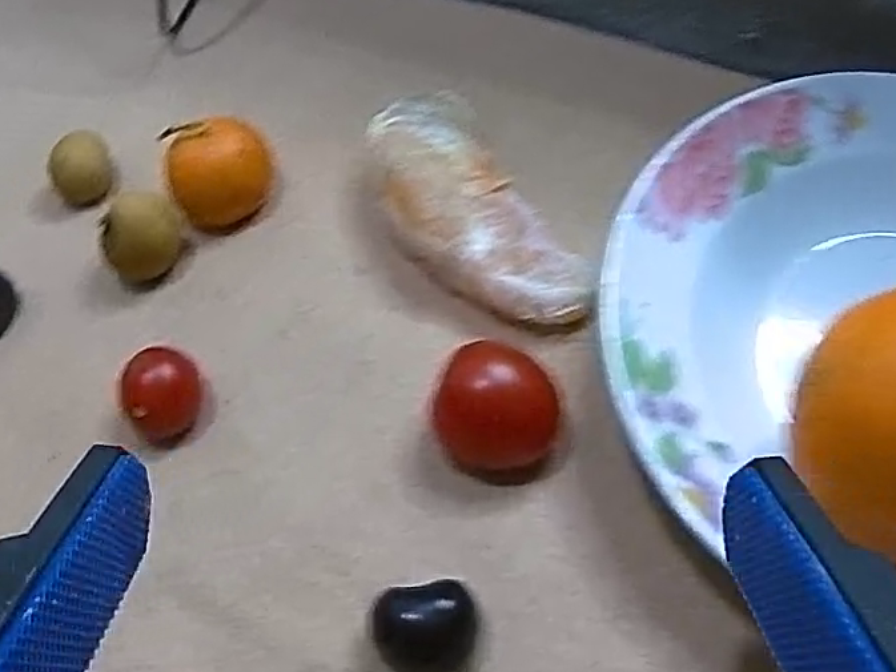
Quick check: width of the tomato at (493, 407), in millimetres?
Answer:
31 millimetres
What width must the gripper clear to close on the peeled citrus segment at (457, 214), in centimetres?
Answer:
3.6 centimetres
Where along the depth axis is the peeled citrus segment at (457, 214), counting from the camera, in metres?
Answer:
0.229 metres
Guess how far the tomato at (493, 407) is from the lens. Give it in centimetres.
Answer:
18.7 centimetres
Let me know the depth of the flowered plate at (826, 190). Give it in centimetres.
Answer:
22.8 centimetres
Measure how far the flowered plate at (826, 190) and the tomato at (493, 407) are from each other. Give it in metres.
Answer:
0.125 metres
